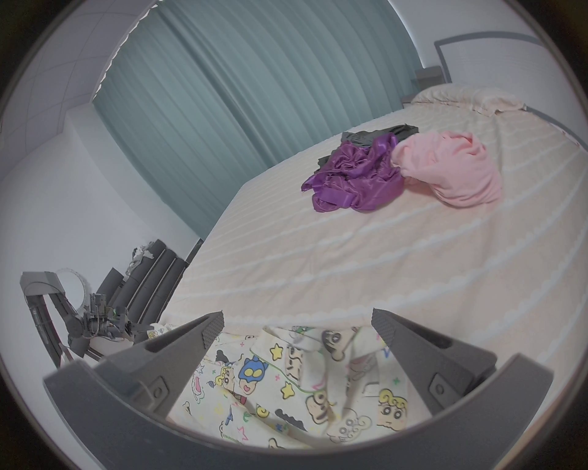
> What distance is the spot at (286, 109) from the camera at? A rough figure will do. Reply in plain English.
It's roughly 113cm from the lens.
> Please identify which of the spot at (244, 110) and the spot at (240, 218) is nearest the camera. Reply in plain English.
The nearer one is the spot at (240, 218).
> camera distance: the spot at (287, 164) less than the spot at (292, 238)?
No.
